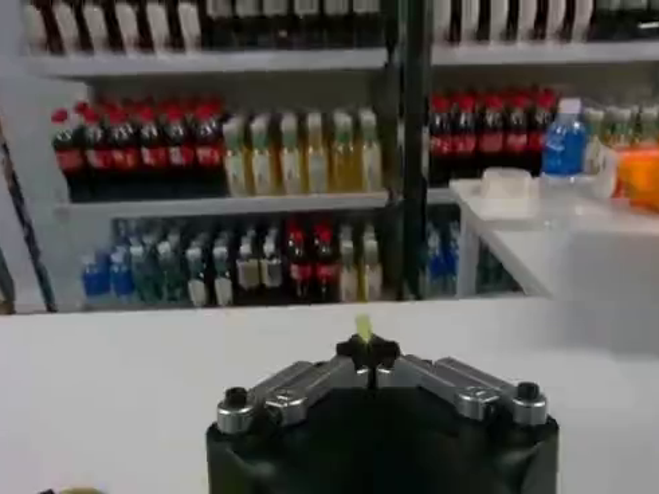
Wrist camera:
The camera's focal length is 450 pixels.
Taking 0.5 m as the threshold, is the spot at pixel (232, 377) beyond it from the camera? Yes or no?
No.

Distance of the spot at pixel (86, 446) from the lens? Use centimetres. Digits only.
34.1

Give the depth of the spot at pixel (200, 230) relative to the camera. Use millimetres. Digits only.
1447

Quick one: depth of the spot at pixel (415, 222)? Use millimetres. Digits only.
1139

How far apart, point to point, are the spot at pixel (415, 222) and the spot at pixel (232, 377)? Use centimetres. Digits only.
81.7

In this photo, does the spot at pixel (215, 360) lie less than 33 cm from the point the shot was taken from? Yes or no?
No.

